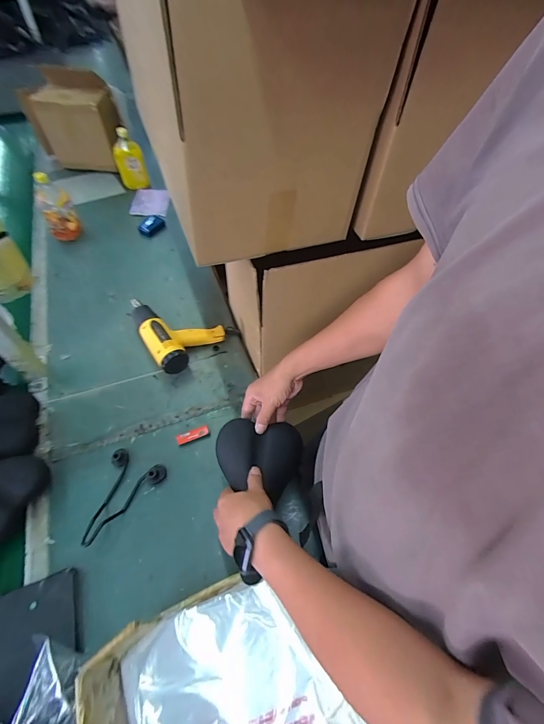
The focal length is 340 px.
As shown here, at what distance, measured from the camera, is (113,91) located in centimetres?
131.6

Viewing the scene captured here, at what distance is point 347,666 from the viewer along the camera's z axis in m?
0.296

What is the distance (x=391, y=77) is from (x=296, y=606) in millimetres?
670

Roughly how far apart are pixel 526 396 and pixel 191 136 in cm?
46.0

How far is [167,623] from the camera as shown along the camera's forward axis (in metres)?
0.506

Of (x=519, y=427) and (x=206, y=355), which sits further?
(x=206, y=355)

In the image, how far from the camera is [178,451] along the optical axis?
74.8 centimetres

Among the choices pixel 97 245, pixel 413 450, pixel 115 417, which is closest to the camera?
pixel 413 450

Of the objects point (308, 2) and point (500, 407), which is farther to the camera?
point (308, 2)

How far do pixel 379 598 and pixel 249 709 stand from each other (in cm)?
32.0

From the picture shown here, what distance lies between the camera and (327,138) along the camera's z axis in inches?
19.35

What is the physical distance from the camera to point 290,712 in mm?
475

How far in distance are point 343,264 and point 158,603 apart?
0.700 metres

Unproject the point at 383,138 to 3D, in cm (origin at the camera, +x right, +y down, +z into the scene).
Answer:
(17.6, -35.1, 52.7)

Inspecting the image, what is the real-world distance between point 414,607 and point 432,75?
0.657 meters

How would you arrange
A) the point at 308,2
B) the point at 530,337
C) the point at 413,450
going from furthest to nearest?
the point at 308,2, the point at 413,450, the point at 530,337

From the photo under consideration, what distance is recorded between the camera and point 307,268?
62.9cm

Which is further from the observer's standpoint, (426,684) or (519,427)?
(426,684)

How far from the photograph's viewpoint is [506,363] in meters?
0.186

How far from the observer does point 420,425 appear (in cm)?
25.2

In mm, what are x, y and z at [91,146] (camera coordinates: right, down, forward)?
(-756, -907, 1406)

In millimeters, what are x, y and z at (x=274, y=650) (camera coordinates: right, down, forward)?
(4, 444, 514)

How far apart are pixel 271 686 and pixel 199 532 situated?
0.266m
